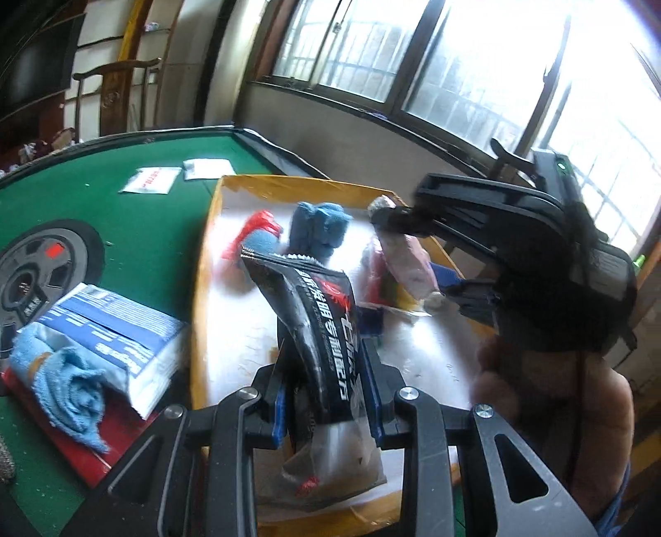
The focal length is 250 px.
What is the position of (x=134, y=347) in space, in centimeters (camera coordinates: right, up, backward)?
(-11.0, -3.9, -11.1)

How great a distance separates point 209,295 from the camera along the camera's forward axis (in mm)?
190

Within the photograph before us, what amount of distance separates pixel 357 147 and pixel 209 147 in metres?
0.84

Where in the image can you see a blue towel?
(70, 380)

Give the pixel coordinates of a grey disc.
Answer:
[36,265]

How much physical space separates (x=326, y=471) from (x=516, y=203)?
13.5 centimetres

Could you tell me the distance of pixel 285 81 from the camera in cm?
143.2

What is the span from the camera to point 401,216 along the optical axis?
15.8 cm

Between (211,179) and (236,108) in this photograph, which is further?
(236,108)

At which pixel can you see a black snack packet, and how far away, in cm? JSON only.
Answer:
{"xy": [326, 314], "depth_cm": 10.2}

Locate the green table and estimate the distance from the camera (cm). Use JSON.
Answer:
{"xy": [124, 222], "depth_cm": 22.0}

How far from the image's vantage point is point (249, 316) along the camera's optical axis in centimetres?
19.0

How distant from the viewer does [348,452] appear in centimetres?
7.9

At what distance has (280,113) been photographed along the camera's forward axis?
1453mm

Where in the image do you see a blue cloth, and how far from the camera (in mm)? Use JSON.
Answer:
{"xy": [319, 231], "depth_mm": 238}

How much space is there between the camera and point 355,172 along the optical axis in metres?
1.16

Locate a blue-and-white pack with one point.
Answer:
(111, 322)

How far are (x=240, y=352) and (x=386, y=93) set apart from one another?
1.41 m

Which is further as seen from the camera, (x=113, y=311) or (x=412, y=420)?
(x=113, y=311)

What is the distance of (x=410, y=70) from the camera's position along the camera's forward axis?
2.803 feet

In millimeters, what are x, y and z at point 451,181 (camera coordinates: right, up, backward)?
(66, 52, -118)

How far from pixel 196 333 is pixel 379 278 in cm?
13.7
